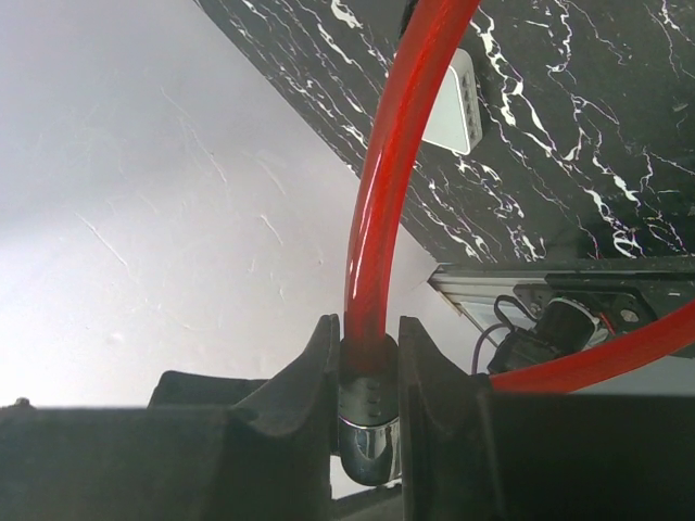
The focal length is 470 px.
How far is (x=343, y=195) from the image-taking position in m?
0.807

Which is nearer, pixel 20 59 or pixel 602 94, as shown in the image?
pixel 602 94

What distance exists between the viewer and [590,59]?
0.316 m

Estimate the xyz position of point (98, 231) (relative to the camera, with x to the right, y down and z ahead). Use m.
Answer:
(-0.347, -0.040, 0.682)

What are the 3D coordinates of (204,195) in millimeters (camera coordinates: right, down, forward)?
(-215, -98, 731)

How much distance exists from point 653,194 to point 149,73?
672 millimetres

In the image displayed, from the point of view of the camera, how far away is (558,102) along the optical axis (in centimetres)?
36.3

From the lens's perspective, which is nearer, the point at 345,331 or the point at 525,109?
the point at 345,331

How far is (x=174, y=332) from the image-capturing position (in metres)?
0.712

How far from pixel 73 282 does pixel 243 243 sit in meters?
0.235

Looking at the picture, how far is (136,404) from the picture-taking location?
69.3 cm

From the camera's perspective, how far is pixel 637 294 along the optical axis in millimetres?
475

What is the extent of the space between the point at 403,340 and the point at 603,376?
9.4cm

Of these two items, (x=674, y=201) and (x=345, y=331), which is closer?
(x=345, y=331)

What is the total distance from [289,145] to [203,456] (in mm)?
774

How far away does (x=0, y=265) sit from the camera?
2.109 ft

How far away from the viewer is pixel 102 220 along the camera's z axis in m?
0.683

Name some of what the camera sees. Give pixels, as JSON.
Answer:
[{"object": "red cable", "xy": [377, 207]}]
